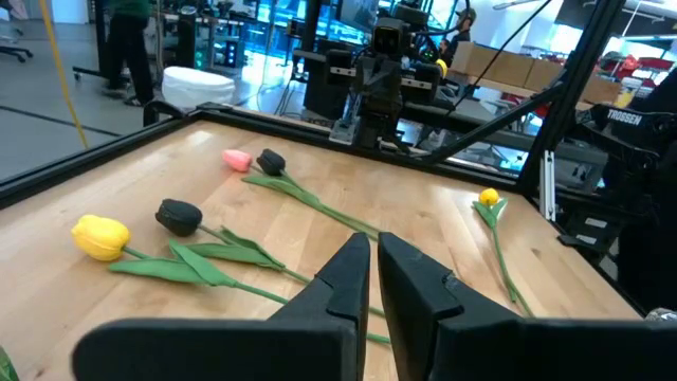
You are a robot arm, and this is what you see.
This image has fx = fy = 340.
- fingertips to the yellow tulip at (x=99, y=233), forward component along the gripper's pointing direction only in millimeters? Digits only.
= 171
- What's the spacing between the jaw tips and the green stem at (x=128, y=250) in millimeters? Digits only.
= 303
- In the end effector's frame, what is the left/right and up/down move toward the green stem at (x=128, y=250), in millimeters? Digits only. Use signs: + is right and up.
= [-213, -105]
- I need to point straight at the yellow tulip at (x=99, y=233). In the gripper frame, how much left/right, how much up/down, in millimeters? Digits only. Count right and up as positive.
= [-222, -79]
